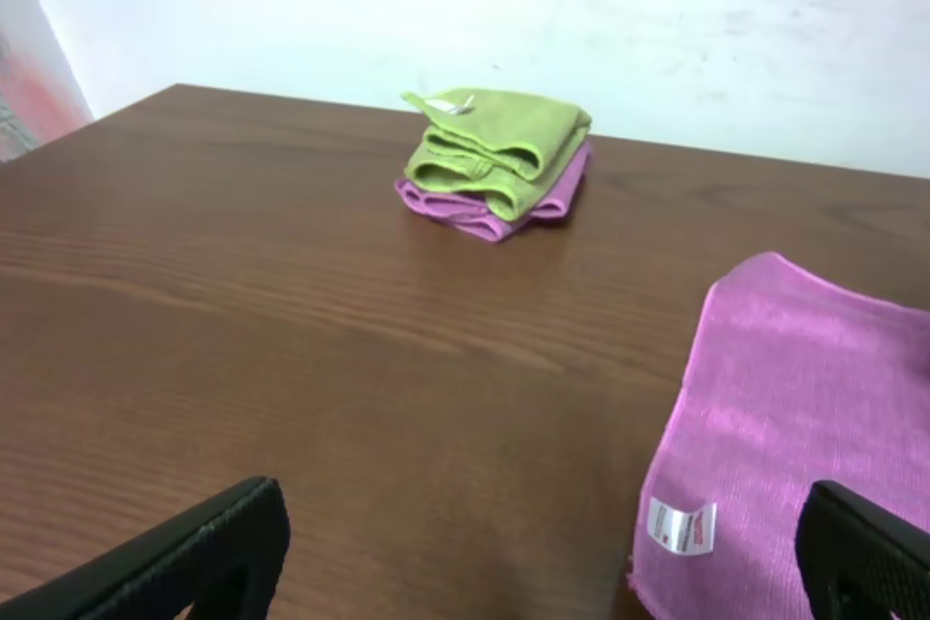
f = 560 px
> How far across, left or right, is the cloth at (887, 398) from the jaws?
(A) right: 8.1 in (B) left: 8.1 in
A
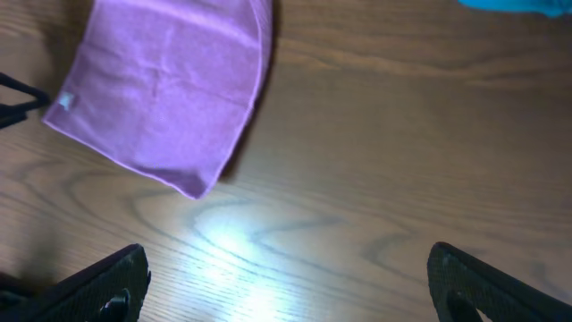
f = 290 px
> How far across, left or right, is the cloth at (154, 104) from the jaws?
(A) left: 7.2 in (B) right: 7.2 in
A
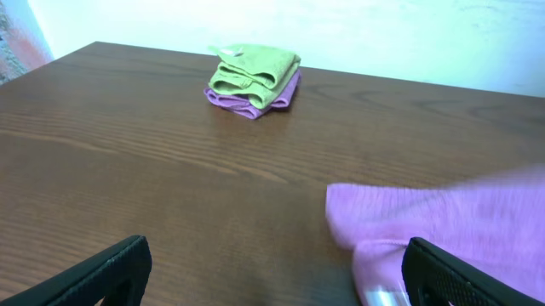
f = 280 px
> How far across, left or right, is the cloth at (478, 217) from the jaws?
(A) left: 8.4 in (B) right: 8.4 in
B
